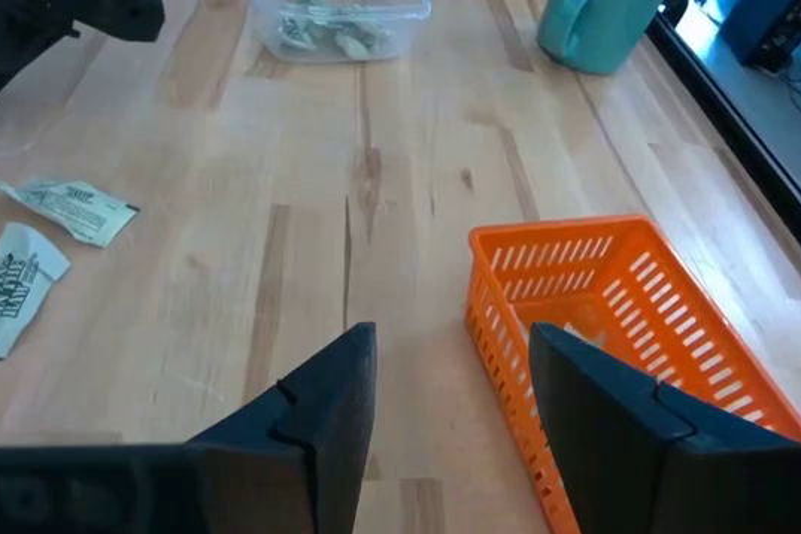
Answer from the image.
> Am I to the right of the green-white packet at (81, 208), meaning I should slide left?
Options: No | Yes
Yes
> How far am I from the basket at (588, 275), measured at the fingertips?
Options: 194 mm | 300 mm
194 mm
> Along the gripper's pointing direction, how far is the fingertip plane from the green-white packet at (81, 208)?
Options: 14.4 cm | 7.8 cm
14.4 cm
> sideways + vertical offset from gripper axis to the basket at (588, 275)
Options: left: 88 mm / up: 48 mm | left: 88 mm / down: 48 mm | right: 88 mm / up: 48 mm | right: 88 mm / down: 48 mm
right: 88 mm / down: 48 mm
